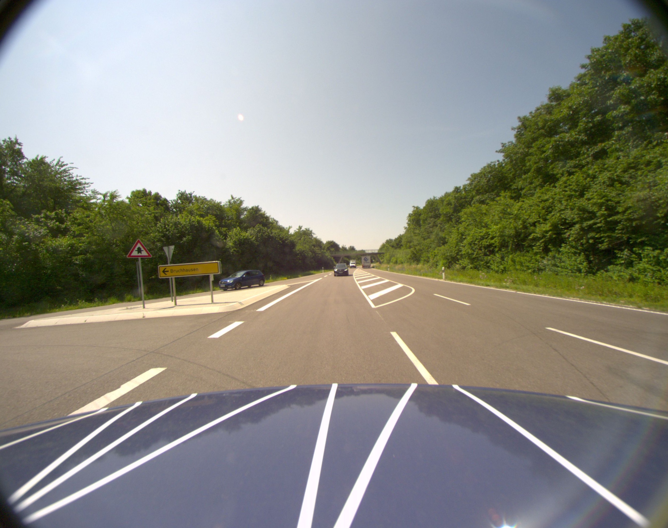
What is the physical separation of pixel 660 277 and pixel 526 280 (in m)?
4.72

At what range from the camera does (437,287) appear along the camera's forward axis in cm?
1514

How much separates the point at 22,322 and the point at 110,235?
10735mm

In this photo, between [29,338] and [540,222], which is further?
[540,222]

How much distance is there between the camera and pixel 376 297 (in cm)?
1138

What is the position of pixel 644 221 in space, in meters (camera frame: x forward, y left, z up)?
(10.22, -13.47, 1.97)

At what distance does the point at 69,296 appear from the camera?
1640 centimetres

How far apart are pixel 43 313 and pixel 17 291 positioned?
8.19 ft

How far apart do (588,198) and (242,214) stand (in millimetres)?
40548

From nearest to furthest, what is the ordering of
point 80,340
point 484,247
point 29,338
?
point 80,340, point 29,338, point 484,247

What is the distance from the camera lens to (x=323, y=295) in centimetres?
1289

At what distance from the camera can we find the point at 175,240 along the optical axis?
838 inches

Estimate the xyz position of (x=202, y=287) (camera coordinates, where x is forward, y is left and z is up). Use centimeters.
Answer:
(2319, 1310, -205)

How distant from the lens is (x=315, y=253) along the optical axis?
56.6 meters

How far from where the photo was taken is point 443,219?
175 feet

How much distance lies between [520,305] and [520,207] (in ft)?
50.3

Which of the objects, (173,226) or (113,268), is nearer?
(113,268)

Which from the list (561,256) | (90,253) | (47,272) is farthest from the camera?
(90,253)

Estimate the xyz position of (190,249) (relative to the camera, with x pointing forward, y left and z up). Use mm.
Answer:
(23153, 14278, 1731)

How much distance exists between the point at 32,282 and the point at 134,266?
16.4 feet

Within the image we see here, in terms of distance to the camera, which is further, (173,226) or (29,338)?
(173,226)

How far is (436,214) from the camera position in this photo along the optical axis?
61.6m

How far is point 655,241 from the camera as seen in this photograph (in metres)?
10.2
